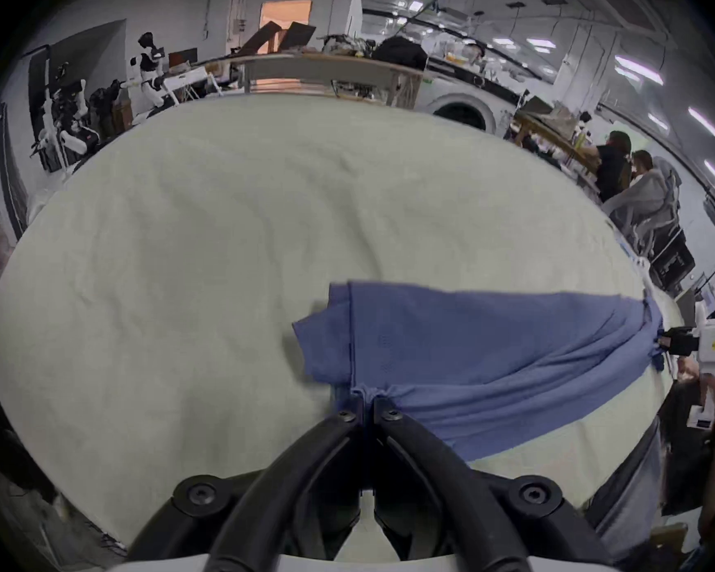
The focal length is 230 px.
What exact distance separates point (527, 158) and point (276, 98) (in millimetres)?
955

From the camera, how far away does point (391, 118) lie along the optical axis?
520 mm

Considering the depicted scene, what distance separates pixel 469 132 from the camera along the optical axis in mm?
660

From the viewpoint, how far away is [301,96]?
62.7 centimetres

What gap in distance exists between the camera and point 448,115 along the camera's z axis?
3.282 ft

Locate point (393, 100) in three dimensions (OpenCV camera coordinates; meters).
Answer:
(0.184, -0.989, 0.980)

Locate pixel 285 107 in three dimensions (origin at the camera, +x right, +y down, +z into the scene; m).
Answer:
(-0.184, -0.453, 0.464)

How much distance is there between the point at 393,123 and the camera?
18.76 inches

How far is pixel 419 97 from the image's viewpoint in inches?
36.23

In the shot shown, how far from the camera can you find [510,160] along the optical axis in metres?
0.53

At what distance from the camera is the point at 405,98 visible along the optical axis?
0.95m

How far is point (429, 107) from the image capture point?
38.11 inches

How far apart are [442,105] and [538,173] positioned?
2.361ft

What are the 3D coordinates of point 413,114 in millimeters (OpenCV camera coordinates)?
(185, -584, 643)
